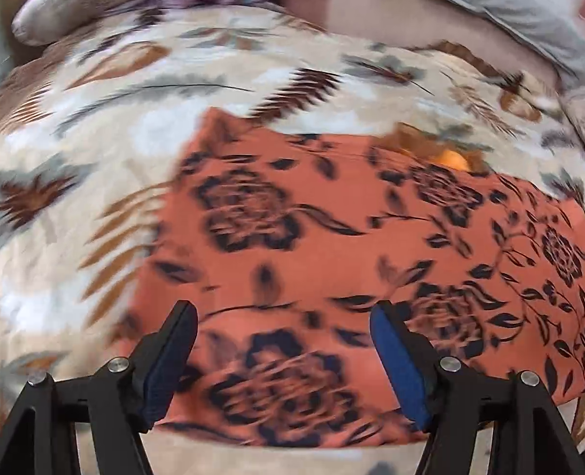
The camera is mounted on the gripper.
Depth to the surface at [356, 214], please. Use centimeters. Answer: roughly 21.7 centimeters
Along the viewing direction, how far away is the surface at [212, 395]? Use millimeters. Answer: roughly 137 millimeters
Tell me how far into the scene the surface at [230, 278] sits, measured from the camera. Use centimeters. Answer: roughly 17.2 centimeters
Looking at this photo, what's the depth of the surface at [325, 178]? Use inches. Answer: roughly 9.2 inches
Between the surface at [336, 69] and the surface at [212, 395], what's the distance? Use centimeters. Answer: roughly 43.5 centimeters
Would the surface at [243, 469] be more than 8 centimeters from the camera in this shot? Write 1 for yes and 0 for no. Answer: 1
